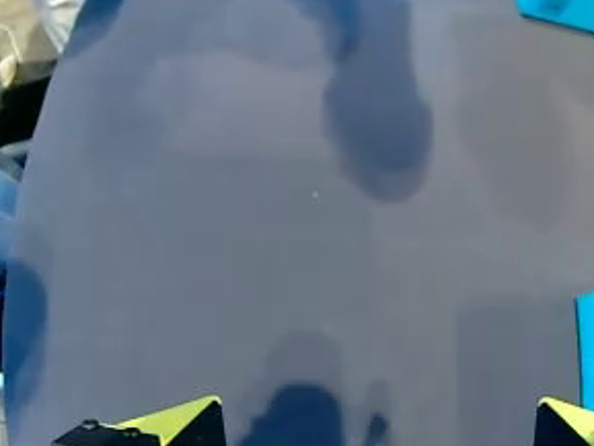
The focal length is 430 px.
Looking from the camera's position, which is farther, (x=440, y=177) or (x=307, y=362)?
(x=440, y=177)

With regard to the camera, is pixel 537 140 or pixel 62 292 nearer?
pixel 62 292

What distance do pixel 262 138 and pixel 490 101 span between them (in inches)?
10.65

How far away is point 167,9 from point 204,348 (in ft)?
1.43

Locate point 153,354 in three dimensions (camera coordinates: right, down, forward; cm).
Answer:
(-14.5, 12.5, 39.6)

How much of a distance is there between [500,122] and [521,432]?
351mm

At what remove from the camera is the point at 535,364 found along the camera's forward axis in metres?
0.38

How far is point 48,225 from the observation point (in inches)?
17.31

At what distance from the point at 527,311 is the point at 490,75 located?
0.29 m

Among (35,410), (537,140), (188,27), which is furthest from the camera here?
(188,27)

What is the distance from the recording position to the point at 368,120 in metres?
0.46

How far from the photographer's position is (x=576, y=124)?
0.46 m

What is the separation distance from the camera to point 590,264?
15.88 inches

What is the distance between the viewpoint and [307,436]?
36.9 cm

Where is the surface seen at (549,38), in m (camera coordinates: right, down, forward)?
(0.345, -0.274, 0.500)

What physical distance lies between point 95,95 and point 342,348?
41.7 cm

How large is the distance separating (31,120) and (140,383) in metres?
0.92

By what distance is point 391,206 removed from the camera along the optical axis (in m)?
0.43

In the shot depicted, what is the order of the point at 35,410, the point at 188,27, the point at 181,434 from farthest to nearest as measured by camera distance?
the point at 188,27
the point at 35,410
the point at 181,434

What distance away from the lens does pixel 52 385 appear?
38.8 centimetres

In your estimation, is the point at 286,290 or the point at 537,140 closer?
the point at 286,290

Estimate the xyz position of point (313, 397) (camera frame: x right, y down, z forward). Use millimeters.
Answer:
(11, 161, 380)

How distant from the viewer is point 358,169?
17.49 inches
